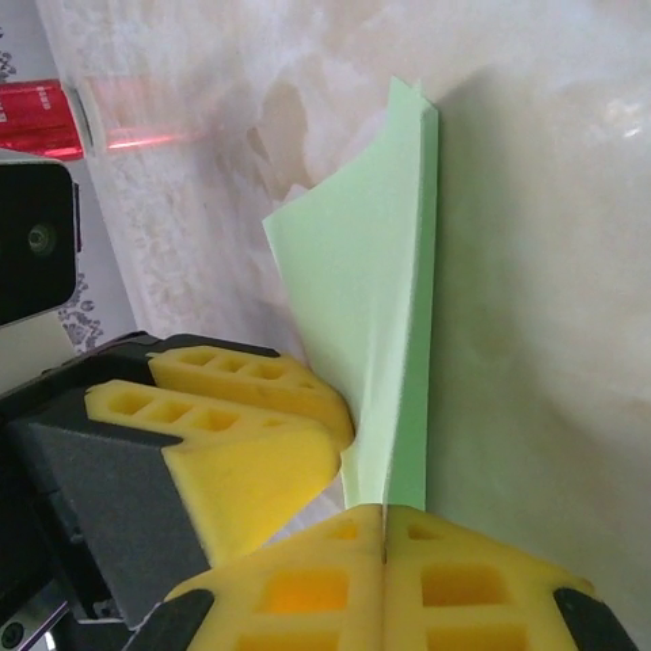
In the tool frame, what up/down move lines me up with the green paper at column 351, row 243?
3.9 centimetres up.
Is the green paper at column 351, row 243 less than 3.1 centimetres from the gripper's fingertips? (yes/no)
No.
